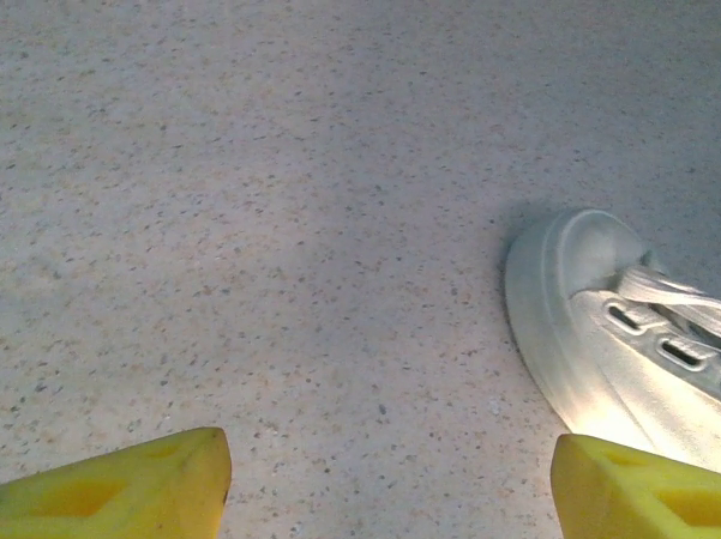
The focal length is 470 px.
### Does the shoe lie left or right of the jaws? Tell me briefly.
Going by the photo, right.

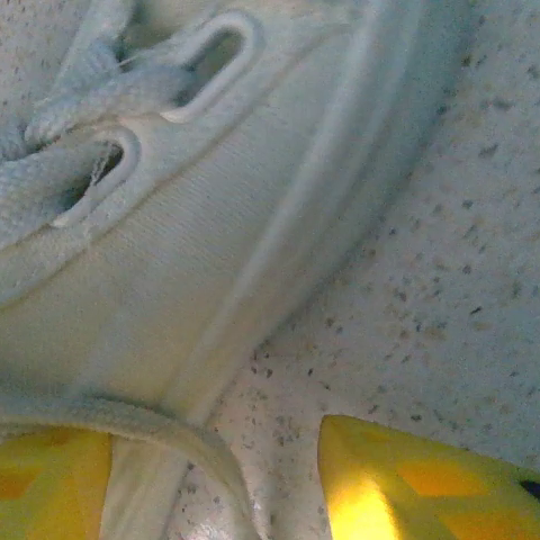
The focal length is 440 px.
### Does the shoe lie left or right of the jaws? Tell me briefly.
Going by the photo, left.

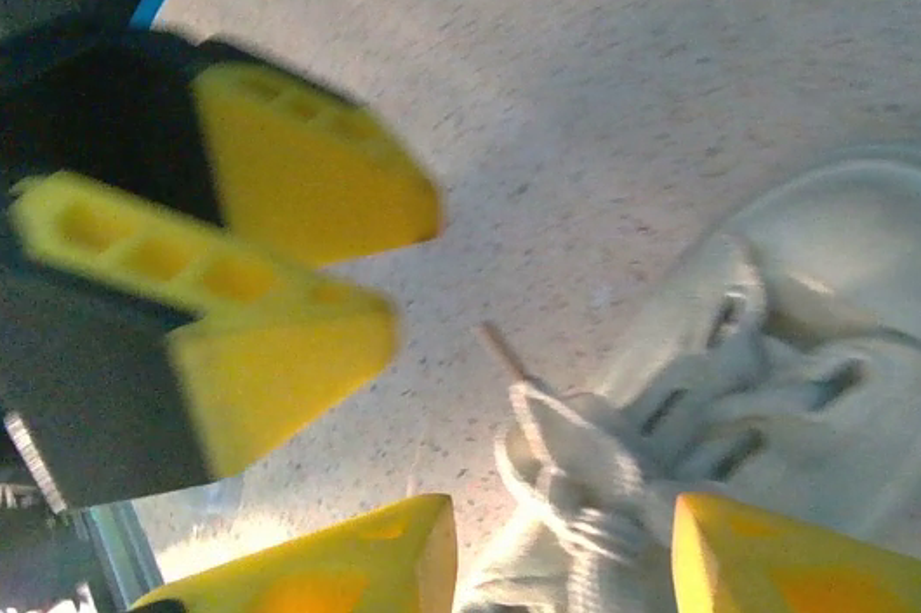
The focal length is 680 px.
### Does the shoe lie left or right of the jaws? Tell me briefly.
Going by the photo, right.

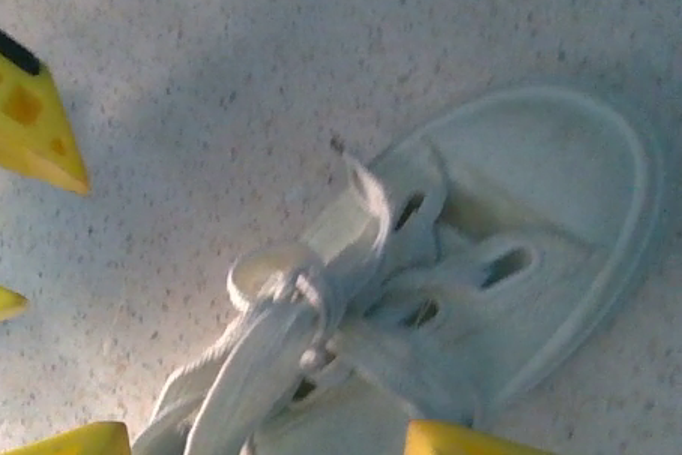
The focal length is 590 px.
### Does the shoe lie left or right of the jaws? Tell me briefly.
Going by the photo, right.

